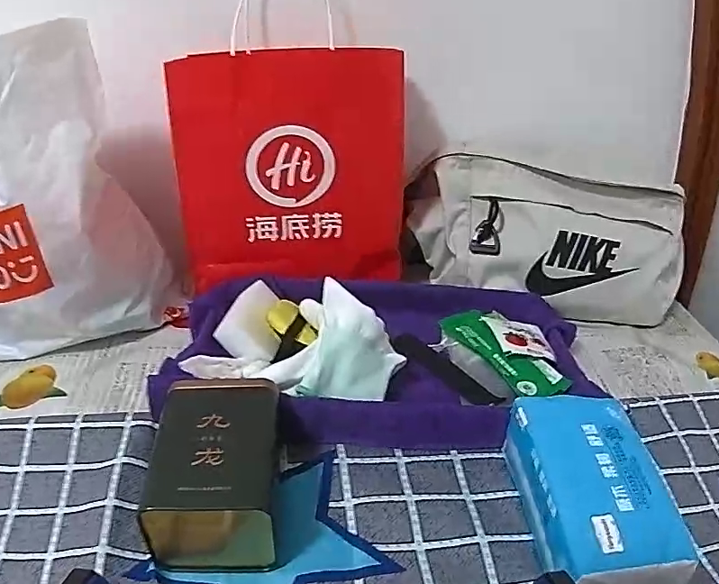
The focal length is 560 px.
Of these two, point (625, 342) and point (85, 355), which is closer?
point (85, 355)

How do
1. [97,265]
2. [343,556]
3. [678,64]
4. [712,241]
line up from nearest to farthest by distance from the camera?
[343,556] → [97,265] → [678,64] → [712,241]

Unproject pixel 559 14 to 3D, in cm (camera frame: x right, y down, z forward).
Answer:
(26.2, -38.0, 63.7)

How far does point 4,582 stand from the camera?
0.270 metres

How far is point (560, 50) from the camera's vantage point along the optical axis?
2.168 feet

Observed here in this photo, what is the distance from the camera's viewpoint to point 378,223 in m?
0.578

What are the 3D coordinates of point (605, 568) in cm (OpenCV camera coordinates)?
(13.8, 14.0, 25.1)

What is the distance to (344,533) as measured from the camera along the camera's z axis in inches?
13.12

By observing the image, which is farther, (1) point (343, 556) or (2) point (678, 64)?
(2) point (678, 64)

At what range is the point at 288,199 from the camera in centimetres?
55.3

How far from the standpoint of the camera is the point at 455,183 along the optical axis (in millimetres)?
603

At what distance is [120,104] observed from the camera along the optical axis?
58.4 cm

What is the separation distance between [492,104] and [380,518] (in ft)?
1.785

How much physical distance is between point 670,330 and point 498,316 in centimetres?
26.4

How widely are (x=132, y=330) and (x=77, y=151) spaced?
8.24 inches

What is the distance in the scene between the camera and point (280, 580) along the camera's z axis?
11.72 inches

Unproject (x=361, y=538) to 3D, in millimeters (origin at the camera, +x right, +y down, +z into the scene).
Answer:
(3, 157, 329)

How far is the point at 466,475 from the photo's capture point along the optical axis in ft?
1.265

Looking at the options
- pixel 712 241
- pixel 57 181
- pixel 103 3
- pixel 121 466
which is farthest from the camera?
pixel 712 241

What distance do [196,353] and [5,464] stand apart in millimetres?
187

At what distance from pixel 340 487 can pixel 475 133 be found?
500mm

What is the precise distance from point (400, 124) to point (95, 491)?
428 millimetres

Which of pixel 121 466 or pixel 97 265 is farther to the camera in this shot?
pixel 97 265
